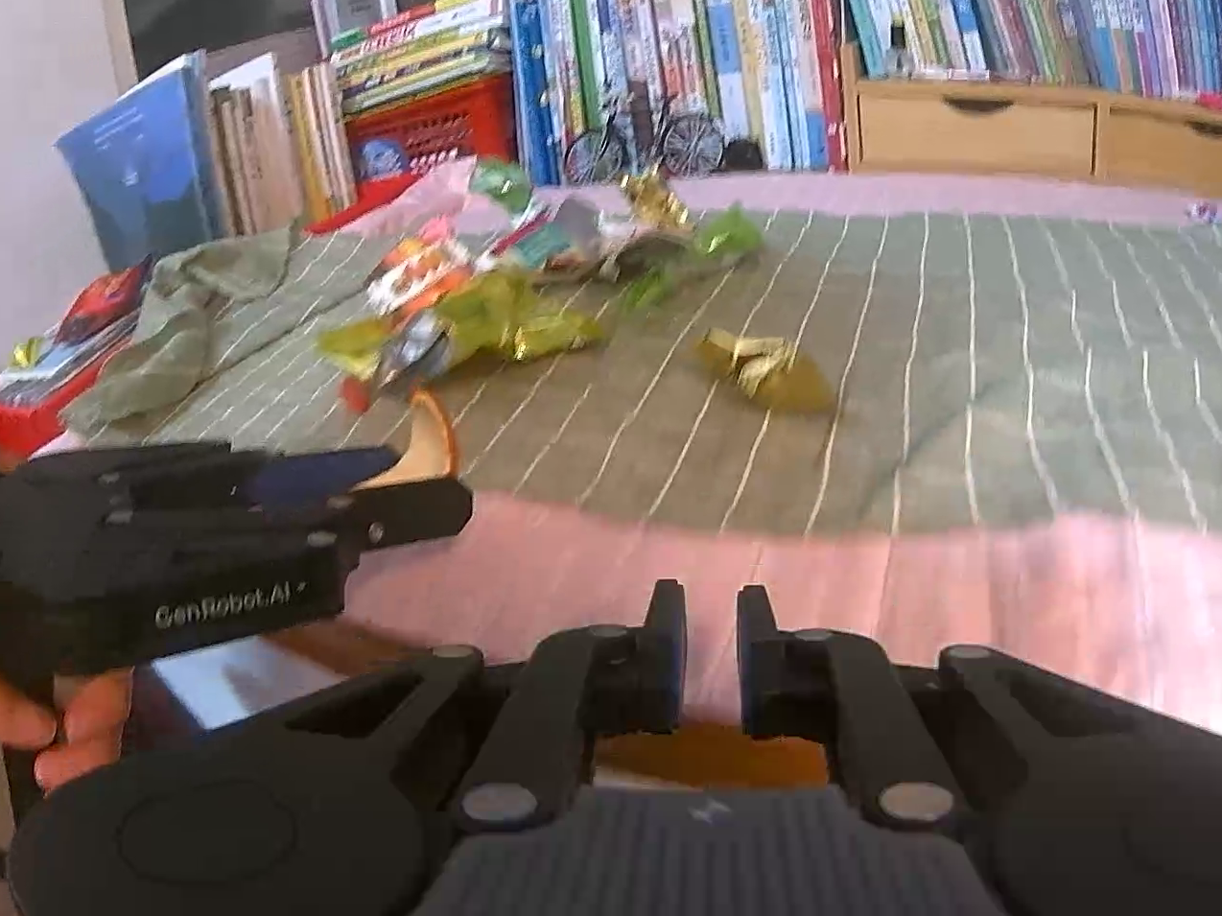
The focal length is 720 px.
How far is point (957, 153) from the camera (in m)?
0.616
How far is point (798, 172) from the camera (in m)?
0.706
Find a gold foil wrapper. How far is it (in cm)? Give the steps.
Pixel: (774, 374)
Edge pixels: (751, 399), (789, 342)
Apparent size = sqrt((789 - 751)^2 + (399 - 342)^2) = 69 px
Physical size ≈ 2.9 cm
Depth = focal length * physical size / apparent size = 720 * 2.9 / 69 = 30.3 cm
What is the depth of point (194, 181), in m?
0.500
